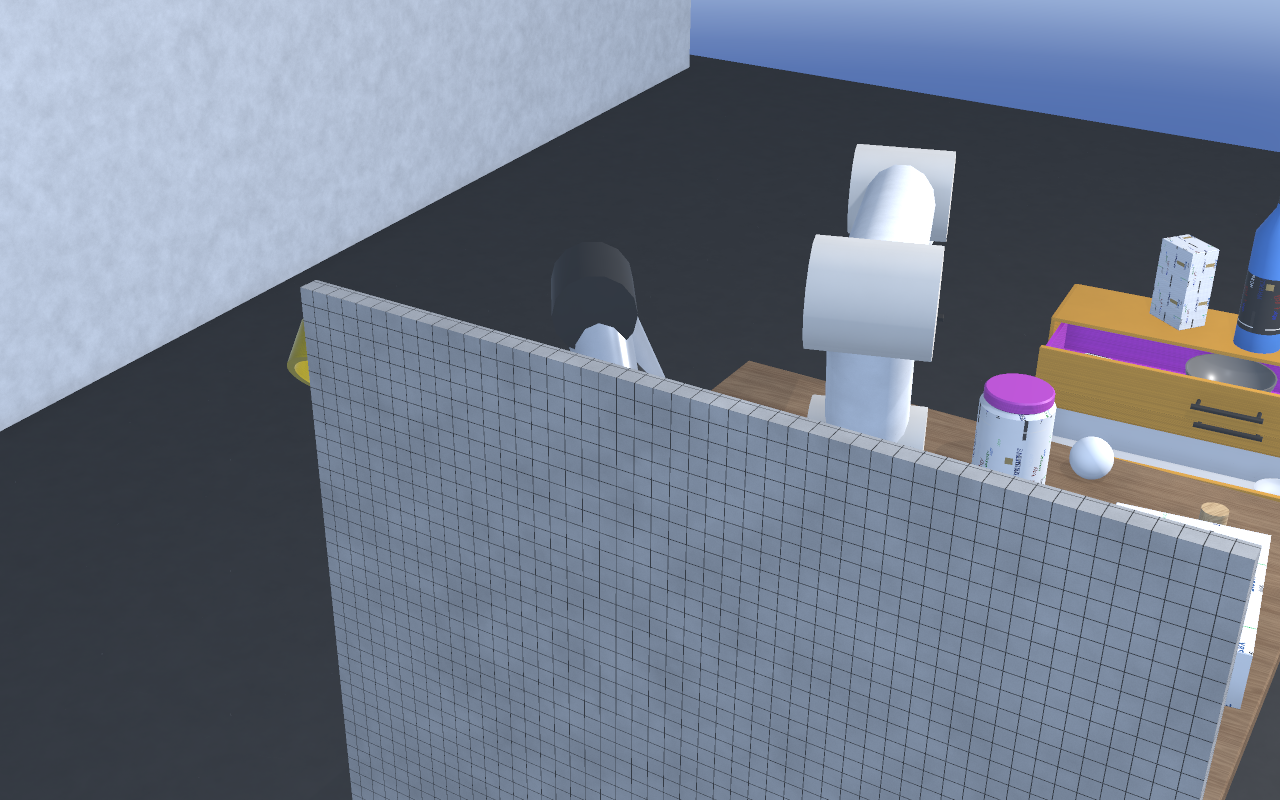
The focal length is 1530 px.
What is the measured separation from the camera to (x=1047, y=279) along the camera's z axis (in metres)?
4.583

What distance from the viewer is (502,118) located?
17.708 ft

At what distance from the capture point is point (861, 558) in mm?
1119

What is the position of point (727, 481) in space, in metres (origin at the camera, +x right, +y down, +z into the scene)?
(0.066, 0.062, 1.158)

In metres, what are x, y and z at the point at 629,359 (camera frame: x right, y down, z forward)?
(-0.010, -0.039, 1.483)

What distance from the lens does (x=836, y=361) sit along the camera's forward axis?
1.452 metres

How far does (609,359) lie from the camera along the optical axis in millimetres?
1472

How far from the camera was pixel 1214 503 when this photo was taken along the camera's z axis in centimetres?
173.8

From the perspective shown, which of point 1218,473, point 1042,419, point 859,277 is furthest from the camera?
point 1218,473

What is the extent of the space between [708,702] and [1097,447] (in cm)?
78.3

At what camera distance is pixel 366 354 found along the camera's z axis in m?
1.314

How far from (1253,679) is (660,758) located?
0.627 m

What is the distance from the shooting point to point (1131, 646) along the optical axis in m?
1.028

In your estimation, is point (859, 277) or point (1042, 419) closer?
point (859, 277)

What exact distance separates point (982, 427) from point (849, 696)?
700mm

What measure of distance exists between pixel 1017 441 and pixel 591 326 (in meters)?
0.586

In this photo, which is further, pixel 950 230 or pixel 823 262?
pixel 950 230
